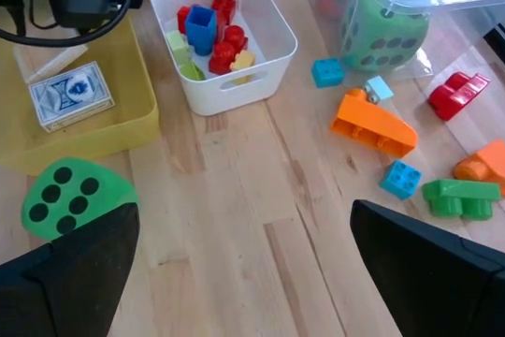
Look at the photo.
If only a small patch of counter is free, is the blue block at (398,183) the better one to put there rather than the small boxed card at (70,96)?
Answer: yes
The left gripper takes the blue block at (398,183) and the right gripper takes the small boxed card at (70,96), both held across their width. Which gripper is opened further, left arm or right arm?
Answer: right arm
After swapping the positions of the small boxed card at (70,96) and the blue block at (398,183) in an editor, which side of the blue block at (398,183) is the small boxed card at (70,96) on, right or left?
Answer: right
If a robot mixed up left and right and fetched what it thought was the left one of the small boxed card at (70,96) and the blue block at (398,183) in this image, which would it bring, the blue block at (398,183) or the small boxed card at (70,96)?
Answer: the blue block
